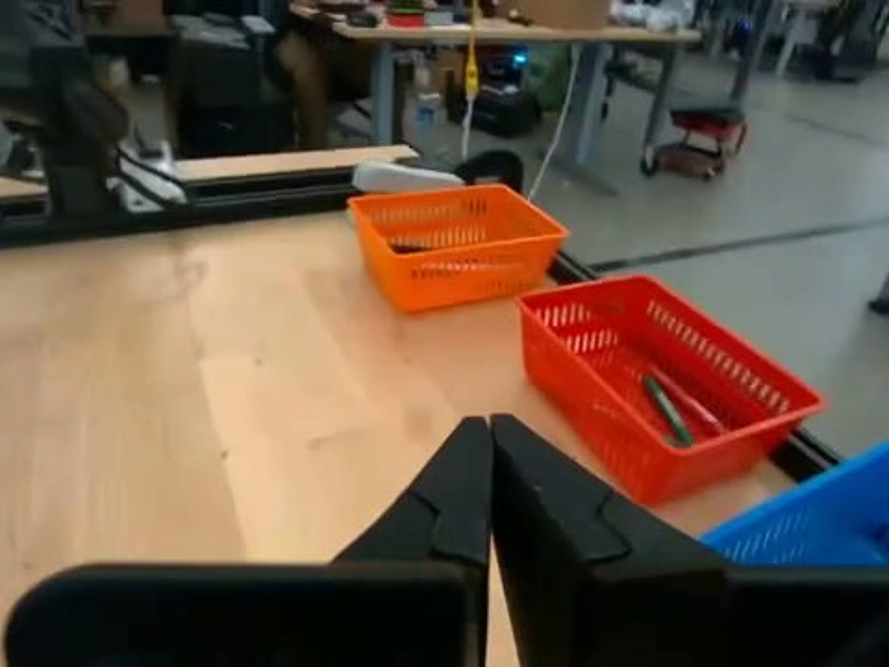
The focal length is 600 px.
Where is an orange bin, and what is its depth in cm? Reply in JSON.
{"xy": [463, 232], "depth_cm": 55.7}
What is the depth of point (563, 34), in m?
2.439
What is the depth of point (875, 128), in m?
4.498
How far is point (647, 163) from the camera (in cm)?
332.6
